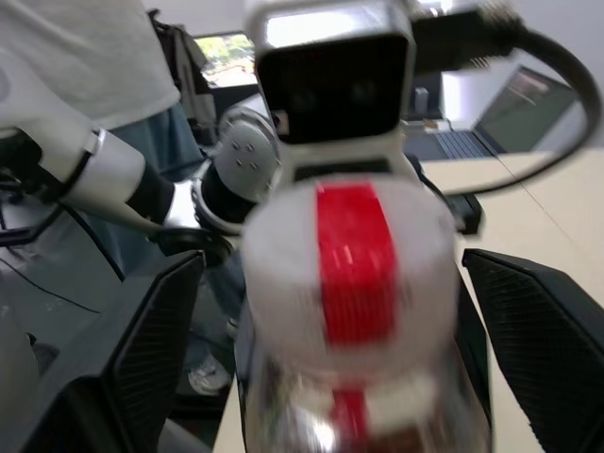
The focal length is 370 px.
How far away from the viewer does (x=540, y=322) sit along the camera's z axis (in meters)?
0.071

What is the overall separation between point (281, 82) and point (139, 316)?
0.221 feet

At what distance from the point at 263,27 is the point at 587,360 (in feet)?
0.316

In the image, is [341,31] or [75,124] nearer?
[341,31]

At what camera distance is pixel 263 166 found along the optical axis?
24.7 cm

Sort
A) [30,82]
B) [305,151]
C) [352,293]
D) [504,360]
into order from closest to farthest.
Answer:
1. [352,293]
2. [504,360]
3. [305,151]
4. [30,82]

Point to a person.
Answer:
(76, 57)

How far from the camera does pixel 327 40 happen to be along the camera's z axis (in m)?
0.088

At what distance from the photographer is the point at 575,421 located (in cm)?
6.3

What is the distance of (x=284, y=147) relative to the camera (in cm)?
12.2

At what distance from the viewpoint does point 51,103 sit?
0.807 feet

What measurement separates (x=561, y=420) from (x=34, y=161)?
0.919ft

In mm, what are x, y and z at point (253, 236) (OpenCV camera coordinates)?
(-9, 2, 78)

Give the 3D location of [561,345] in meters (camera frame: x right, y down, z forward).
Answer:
(0.047, 0.021, 0.066)

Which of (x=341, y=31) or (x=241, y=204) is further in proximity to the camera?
(x=241, y=204)

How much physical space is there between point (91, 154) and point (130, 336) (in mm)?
234

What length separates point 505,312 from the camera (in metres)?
0.083

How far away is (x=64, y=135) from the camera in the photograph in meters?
0.243
